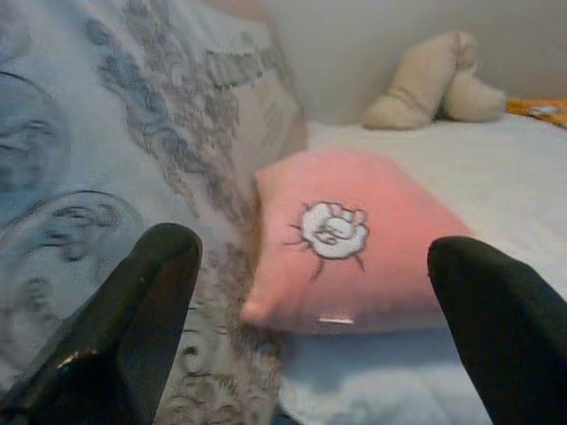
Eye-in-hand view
**Question:** What's the distance from my viewpoint to pixel (x=33, y=249)? (Unit: centimeters)
**Answer:** 21.1

**Question:** Length of the straight line joining pixel (x=232, y=281) and pixel (x=57, y=241)? (Unit: centimeters)
**Answer:** 19.2

**Question:** Let me know the depth of pixel (x=57, y=241). (Unit: centimeters)
**Answer:** 21.8

**Question:** Guess how far pixel (x=16, y=240) is from the lens. (Unit: centimeters)
**Answer:** 20.7

**Question:** distance from camera to pixel (x=392, y=188)? (Unit: centimeters)
**Answer:** 45.0

**Question:** What's the depth to pixel (x=231, y=229)? (Unit: centimeters)
**Answer:** 44.9

